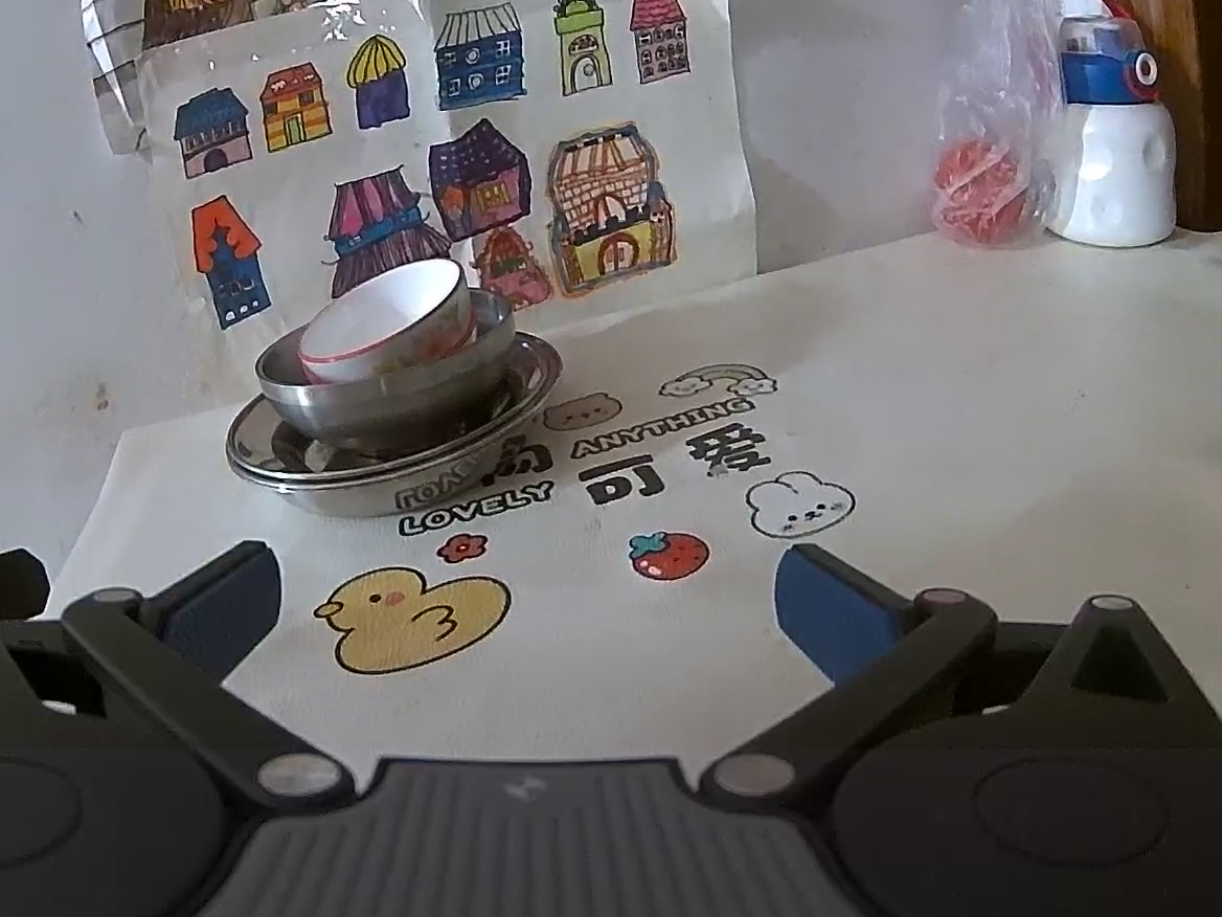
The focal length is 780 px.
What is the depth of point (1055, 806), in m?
0.043
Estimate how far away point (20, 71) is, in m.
0.403
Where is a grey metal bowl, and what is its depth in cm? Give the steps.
Pixel: (405, 411)
Edge pixels: (275, 409), (507, 356)
Size in pixels = sqrt((507 - 275)^2 + (409 - 356)^2) = 238 px
True size ≈ 11.0 cm
Depth = focal length * true size / size in pixels = 780 * 11.0 / 238 = 36.1 cm
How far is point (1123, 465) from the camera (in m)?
0.237
